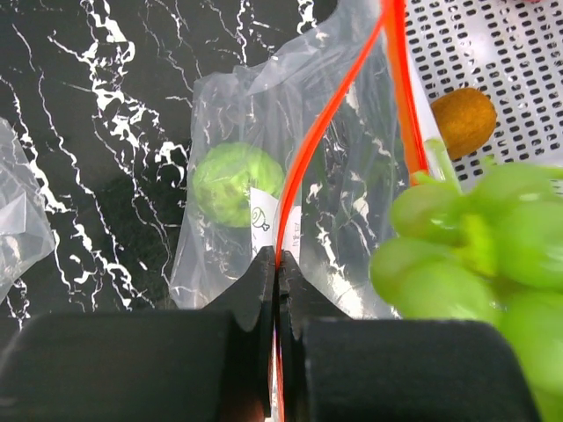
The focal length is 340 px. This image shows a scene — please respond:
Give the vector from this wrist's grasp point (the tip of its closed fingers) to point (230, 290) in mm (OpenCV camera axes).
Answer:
(-13, 2, -53)

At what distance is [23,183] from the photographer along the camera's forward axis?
0.34 metres

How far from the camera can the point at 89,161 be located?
1.120 feet

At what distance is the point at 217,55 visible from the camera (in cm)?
34.3

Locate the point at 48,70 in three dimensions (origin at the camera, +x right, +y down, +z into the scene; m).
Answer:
(-0.238, -0.146, 0.345)

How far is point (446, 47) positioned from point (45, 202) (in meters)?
0.43

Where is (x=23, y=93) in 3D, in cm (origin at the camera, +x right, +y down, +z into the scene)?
(-26.4, -12.3, 34.5)

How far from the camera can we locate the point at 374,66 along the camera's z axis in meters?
0.34

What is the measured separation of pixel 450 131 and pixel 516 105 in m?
0.11

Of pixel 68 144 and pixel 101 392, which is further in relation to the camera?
pixel 68 144

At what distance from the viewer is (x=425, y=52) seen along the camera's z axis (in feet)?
1.11

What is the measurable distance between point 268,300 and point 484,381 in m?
0.06

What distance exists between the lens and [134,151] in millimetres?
341

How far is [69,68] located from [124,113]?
75mm

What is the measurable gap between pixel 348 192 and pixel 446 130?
101 mm

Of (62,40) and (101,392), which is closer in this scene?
(101,392)

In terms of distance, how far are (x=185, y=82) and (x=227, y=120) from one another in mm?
59

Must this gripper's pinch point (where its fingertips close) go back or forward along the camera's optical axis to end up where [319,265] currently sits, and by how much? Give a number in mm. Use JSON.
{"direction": "forward", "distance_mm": 185}

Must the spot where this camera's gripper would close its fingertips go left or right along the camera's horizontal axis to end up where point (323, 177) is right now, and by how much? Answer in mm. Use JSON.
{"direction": "right", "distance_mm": 42}

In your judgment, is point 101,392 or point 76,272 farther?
point 76,272

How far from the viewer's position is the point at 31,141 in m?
0.34

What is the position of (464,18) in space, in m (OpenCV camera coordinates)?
(0.181, -0.196, 0.338)

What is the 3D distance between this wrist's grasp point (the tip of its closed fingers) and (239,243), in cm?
17.5

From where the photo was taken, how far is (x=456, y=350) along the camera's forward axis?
0.03 metres

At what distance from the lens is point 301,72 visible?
34.2 centimetres
